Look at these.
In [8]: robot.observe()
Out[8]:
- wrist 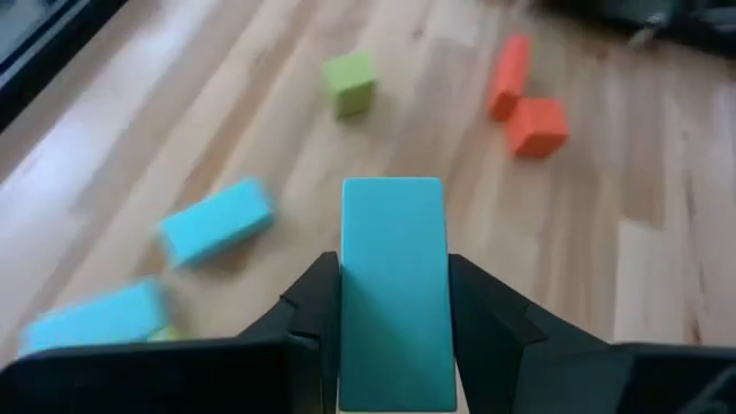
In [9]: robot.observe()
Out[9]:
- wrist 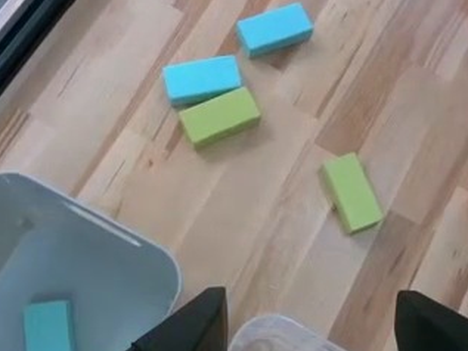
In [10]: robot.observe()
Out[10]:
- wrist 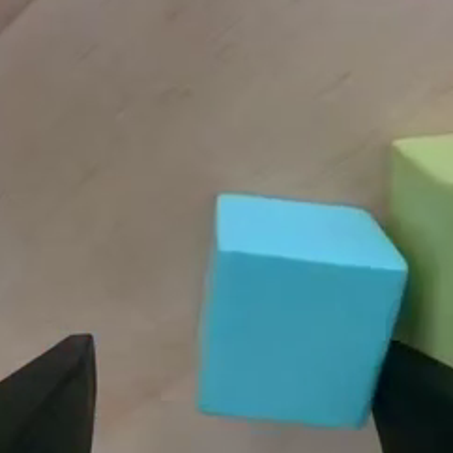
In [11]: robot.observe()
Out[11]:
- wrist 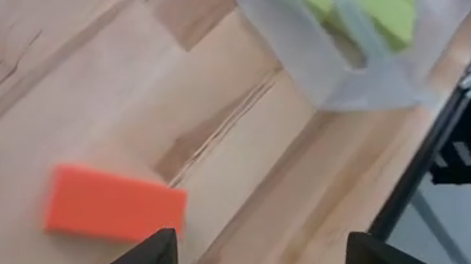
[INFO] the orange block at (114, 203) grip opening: 3 cm
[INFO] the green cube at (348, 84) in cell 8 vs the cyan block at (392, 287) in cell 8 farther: The green cube
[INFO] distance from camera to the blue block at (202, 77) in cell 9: 39 cm
